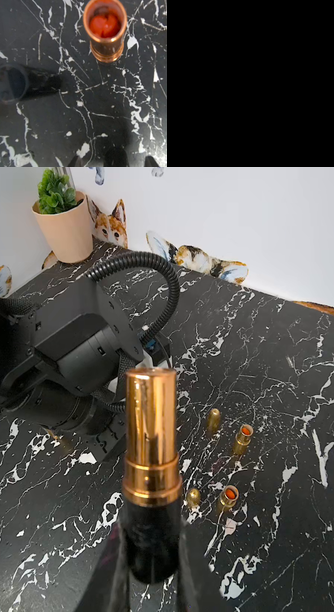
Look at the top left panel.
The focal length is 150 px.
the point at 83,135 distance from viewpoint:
5 in.
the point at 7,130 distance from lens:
5 in.
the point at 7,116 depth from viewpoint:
5 in.
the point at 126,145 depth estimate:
4 in.
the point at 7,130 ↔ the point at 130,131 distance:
4 in.
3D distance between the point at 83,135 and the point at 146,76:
3 in.
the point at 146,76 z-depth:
4 in.
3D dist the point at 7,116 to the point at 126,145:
4 in.
